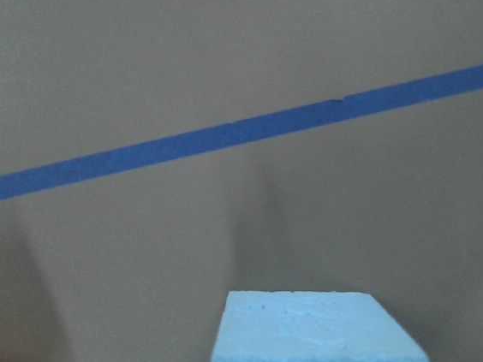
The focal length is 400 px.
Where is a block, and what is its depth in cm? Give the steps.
Pixel: (277, 327)
Edge pixels: (219, 328), (402, 328)
Size in pixels = 402 − 219 = 183 px
Real size ≈ 5.8 cm
Distance from the camera = focal length × real size ÷ size in pixels = 400 × 5.8 ÷ 183 = 12.7 cm
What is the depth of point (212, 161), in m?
0.167
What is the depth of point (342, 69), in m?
0.169
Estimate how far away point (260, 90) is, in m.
0.168
